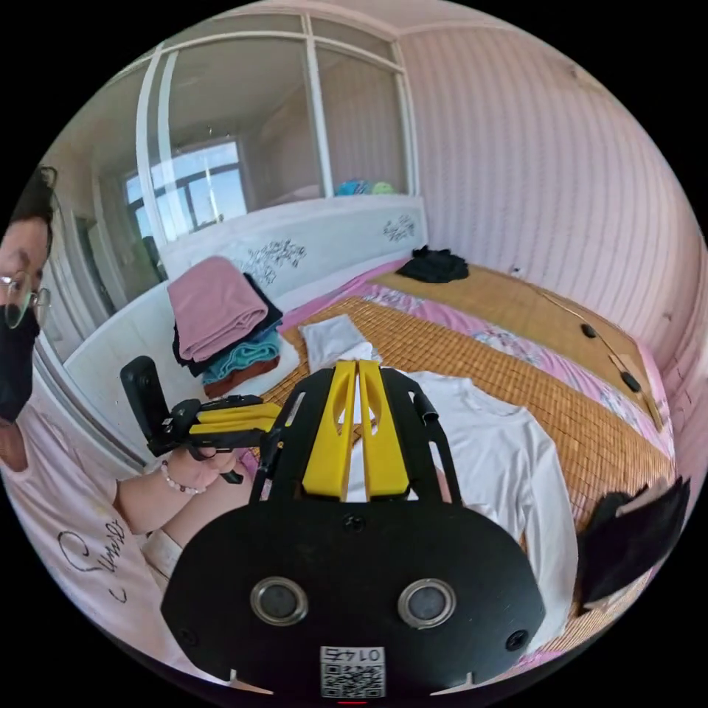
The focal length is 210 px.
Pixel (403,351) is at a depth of 0.716m.
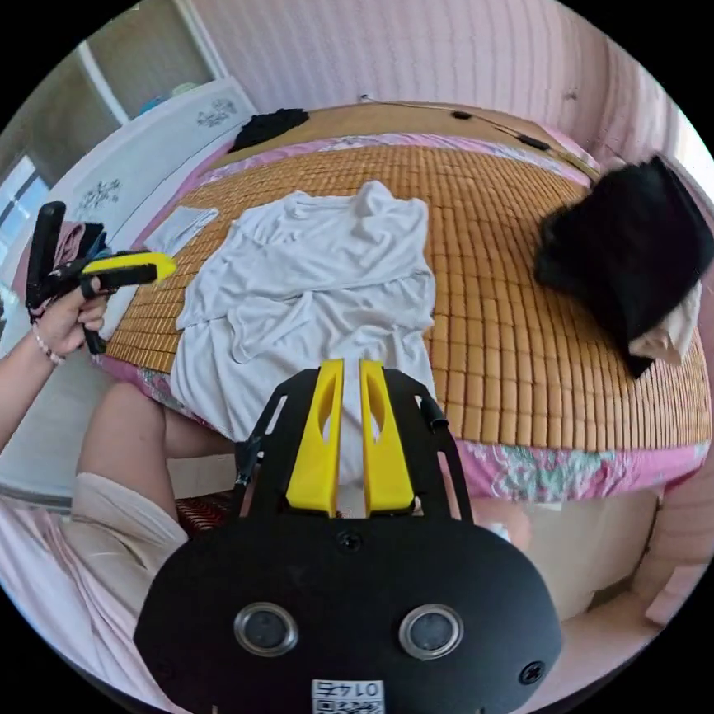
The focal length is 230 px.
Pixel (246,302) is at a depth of 0.353m.
